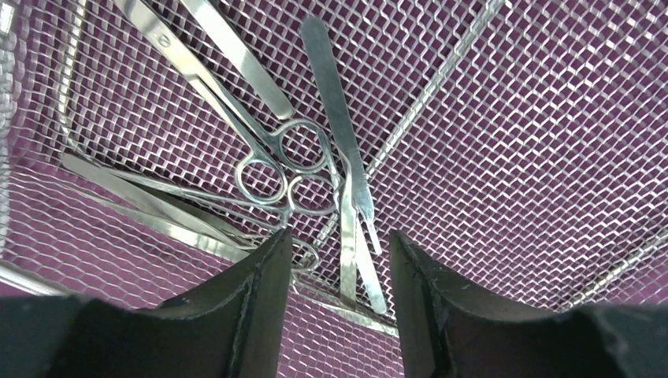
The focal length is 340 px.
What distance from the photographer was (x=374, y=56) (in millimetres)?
150

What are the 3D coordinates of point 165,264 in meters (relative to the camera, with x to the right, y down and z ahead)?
(-0.109, 0.047, 0.211)

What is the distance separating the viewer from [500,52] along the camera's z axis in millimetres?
147

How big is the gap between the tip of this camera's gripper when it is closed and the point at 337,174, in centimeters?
3.5

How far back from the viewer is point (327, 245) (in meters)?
0.197

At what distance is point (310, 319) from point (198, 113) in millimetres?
147

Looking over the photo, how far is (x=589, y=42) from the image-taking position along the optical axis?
14.3cm

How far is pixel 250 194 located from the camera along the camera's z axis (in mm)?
182

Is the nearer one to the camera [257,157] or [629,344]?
[629,344]

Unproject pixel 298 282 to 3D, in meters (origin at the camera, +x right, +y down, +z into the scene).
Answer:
(-0.025, 0.057, 0.207)

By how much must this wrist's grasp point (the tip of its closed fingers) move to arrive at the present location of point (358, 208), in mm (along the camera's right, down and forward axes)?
(10, -9, 32)

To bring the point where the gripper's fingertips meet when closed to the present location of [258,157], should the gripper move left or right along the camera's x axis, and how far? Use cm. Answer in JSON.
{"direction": "left", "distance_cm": 4.1}

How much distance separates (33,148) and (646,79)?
0.988 ft

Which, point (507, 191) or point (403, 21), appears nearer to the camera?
point (403, 21)

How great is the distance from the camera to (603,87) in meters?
0.151

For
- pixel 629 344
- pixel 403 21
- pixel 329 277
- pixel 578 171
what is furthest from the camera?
pixel 329 277

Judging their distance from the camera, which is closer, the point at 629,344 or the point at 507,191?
the point at 629,344

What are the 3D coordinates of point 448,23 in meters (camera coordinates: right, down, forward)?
(0.046, -0.070, 0.144)

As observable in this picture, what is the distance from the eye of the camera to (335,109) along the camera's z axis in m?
0.158

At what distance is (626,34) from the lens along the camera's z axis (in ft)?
0.464

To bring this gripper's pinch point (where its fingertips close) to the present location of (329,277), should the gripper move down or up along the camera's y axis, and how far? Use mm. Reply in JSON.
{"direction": "down", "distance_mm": 35}

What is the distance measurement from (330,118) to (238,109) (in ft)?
0.144

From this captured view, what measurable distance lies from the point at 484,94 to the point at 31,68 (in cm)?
21.2

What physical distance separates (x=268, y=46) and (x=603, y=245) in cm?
20.6

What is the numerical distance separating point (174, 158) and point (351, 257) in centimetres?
11.1

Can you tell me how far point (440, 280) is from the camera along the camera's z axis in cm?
8.8

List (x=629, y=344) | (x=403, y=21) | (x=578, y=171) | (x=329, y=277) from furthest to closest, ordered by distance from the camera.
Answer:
(x=329, y=277)
(x=578, y=171)
(x=403, y=21)
(x=629, y=344)
